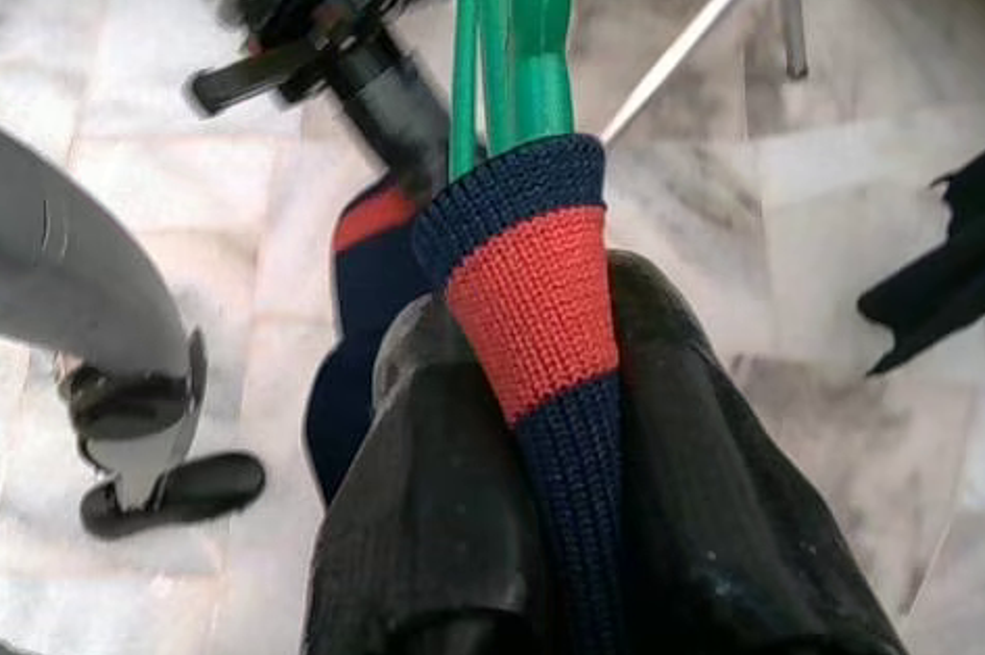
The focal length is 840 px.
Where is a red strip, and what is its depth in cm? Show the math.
Location: (529, 297)
Edge pixels: (512, 228), (588, 379)
Apparent span = sqrt((588 - 512)^2 + (379 - 228)^2) = 169 px
Real span: about 1.3 cm
Distance = focal length * real span / apparent span = 840 * 1.3 / 169 = 6.5 cm
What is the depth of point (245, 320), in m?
0.992
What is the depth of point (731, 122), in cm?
117.3
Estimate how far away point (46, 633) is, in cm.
84.6
